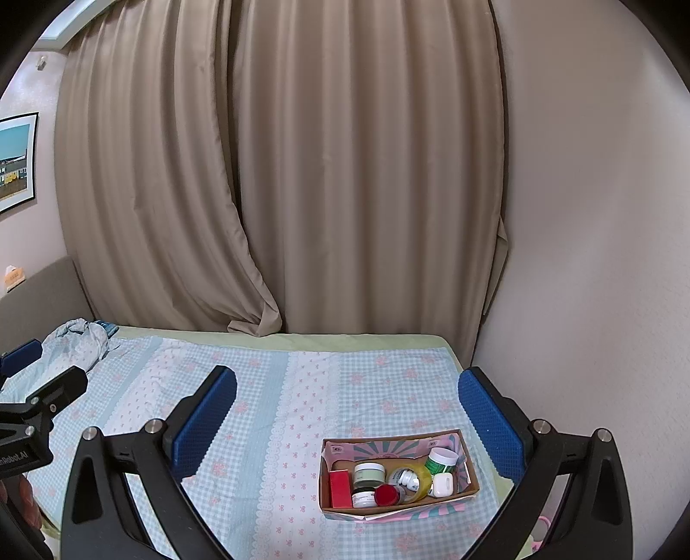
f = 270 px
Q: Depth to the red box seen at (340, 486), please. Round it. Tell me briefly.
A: 43 centimeters.
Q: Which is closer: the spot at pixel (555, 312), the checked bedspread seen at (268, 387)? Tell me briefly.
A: I'd say the spot at pixel (555, 312).
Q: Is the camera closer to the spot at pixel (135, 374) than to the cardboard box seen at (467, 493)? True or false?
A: false
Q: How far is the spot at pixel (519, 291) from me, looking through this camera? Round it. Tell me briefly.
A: About 73 centimeters from the camera.
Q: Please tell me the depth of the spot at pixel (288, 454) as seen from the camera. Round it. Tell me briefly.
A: Roughly 56 centimeters from the viewpoint.
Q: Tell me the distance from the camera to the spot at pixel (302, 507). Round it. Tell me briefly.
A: 43 centimeters.
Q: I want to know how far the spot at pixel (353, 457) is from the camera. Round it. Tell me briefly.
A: I'd estimate 51 centimeters.
